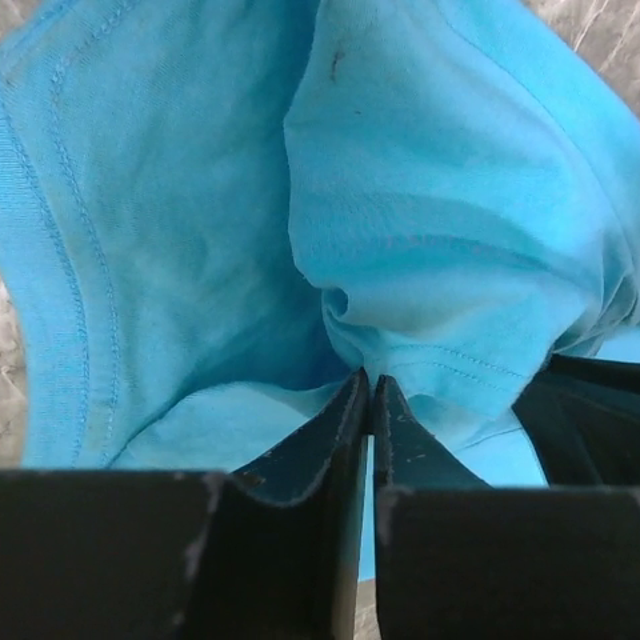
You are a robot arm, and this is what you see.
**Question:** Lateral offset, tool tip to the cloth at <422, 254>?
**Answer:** 1.4 cm to the right.

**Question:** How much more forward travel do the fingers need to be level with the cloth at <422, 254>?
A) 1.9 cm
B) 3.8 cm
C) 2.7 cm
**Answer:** B)

